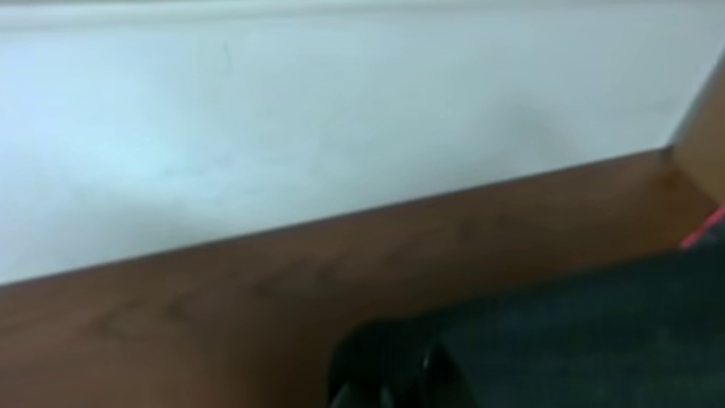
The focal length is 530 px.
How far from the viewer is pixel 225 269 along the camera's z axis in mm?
774

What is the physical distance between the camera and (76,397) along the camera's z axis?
637mm

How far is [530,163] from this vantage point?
3.145 ft

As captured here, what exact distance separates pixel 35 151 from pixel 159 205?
159 millimetres

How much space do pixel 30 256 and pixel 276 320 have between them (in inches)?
12.55

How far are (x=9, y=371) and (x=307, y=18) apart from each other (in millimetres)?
529

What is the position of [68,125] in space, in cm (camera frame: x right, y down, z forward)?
(-31.9, -8.7, 60.0)

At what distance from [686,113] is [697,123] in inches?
1.28

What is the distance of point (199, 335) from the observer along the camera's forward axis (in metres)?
0.70

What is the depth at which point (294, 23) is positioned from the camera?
1.979 feet

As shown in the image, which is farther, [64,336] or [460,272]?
[460,272]

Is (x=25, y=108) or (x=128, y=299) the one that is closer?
(x=25, y=108)

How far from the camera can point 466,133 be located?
0.84 meters

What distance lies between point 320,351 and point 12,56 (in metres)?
0.47

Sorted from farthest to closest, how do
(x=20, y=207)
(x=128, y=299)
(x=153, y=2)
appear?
(x=128, y=299) → (x=20, y=207) → (x=153, y=2)

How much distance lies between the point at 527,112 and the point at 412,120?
21.5 centimetres

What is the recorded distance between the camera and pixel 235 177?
733mm

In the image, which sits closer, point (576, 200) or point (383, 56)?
point (383, 56)

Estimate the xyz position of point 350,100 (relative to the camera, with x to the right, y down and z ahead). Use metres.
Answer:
(-0.015, -0.138, 0.708)

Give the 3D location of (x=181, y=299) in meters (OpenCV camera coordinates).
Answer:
(-0.238, 0.125, 0.734)

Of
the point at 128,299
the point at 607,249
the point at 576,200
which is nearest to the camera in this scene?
the point at 128,299

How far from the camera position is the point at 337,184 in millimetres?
815

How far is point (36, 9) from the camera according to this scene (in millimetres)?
510
